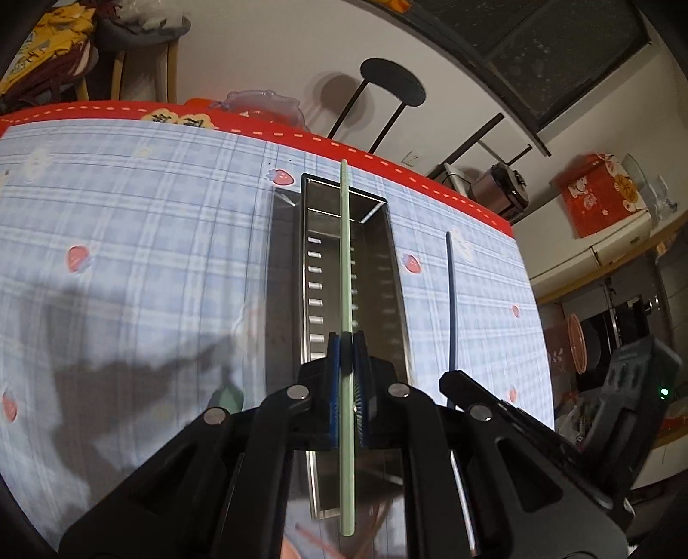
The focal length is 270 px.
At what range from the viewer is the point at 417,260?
1.074 feet

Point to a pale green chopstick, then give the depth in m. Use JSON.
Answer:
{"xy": [346, 258], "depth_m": 0.148}

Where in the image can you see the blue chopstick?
(452,301)

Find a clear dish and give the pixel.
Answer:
[262,105]

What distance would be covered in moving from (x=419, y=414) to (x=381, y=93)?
3.858 ft

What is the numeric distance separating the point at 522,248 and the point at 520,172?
0.543 meters

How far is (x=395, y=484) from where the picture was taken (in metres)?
0.166

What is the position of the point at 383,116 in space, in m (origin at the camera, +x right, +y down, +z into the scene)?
(0.175, -0.716, 1.023)

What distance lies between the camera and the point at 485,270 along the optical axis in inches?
16.18

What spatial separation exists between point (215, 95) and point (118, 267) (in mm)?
1015

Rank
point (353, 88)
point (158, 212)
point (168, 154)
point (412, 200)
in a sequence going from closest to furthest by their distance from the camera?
point (158, 212) < point (168, 154) < point (412, 200) < point (353, 88)

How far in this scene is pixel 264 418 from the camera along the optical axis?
0.061 metres

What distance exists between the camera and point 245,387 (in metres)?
0.178

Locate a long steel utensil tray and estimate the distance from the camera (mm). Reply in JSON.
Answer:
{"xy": [378, 275], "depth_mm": 262}

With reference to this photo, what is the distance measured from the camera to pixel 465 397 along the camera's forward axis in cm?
13.9

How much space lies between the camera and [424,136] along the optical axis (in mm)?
1147

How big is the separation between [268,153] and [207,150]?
0.073 metres

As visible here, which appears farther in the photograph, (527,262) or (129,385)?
(527,262)

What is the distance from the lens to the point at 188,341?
0.558 feet

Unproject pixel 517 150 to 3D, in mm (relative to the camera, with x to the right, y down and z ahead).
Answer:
(1012, -733, 1175)
